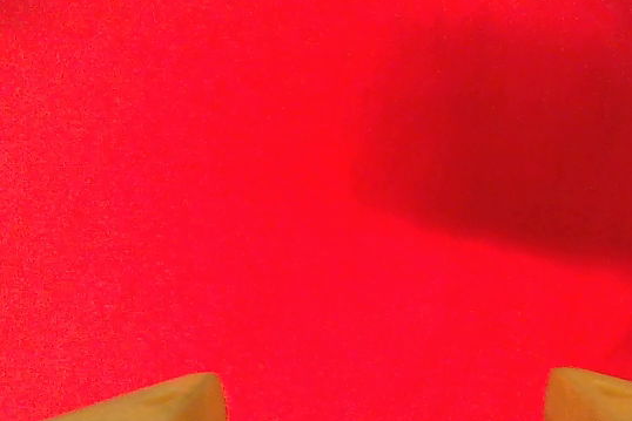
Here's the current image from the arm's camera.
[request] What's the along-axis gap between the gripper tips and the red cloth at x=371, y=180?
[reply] Approximately 4.8in.
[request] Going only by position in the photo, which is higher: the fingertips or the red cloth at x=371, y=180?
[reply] The red cloth at x=371, y=180.
